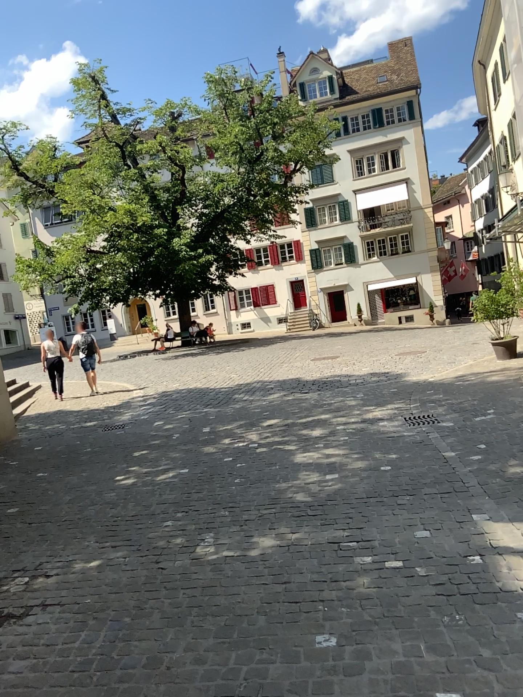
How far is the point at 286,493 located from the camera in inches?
185

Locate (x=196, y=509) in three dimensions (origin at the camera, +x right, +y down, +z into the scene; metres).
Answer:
(-0.52, 1.28, 4.55)

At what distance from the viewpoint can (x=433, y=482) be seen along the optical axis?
4.52 m

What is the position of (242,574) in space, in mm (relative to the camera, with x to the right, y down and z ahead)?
(-114, 1299, 3307)

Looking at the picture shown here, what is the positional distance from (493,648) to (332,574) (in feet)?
3.21

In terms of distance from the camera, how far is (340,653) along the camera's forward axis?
8.12 ft

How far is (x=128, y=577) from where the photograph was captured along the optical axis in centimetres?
346

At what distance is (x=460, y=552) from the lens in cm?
327

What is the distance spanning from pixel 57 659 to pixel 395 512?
7.56 feet

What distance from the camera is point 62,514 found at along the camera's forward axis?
476cm

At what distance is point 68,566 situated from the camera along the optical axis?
372 cm

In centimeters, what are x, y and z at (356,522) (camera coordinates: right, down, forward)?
(63, 118, 389)

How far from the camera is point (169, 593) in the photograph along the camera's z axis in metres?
3.18

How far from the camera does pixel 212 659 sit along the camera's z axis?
255cm
